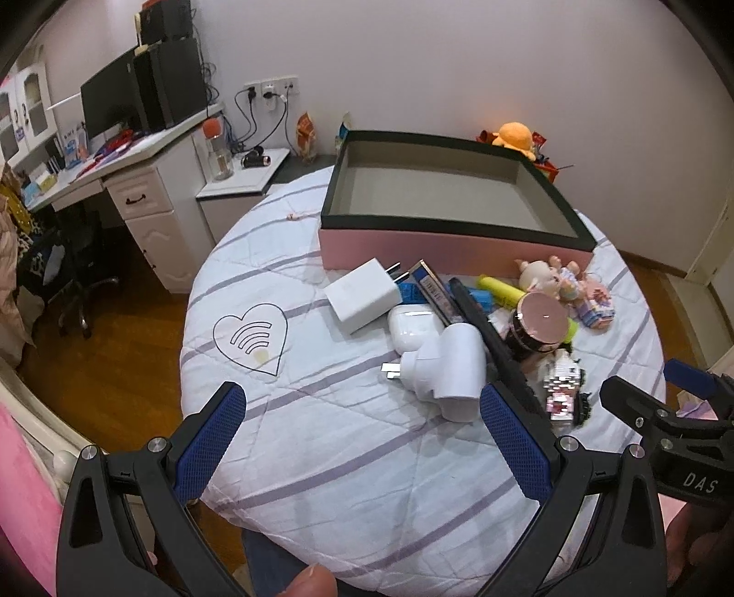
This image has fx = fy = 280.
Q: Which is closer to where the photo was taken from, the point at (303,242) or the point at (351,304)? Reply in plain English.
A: Should be the point at (351,304).
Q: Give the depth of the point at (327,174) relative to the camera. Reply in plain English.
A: The camera is 0.383m from the point at (327,174).
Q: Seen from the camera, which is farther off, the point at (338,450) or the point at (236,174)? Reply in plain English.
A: The point at (236,174) is deeper.
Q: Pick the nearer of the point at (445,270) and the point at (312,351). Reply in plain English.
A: I'd say the point at (312,351).
